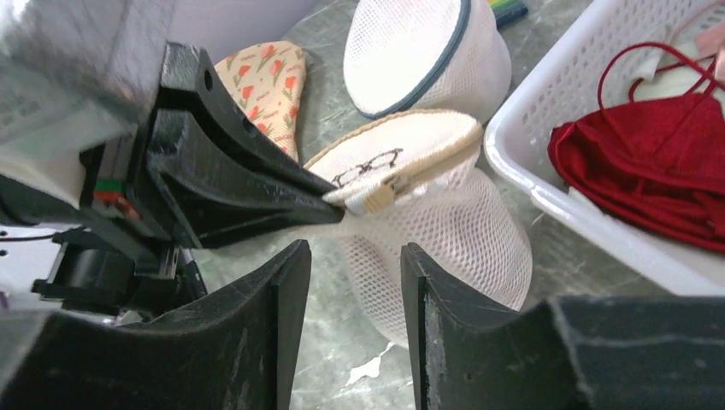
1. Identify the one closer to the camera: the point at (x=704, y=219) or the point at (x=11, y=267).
The point at (x=704, y=219)
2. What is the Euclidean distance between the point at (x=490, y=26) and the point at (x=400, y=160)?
Approximately 18.4 centimeters
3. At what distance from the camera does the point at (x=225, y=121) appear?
Approximately 14.8 centimeters
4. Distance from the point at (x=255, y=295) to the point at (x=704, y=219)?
Approximately 31.1 centimeters
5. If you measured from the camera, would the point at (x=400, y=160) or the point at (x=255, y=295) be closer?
The point at (x=255, y=295)
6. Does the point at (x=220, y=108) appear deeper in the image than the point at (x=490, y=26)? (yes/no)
No
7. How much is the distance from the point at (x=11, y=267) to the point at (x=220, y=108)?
Approximately 33.1 centimeters
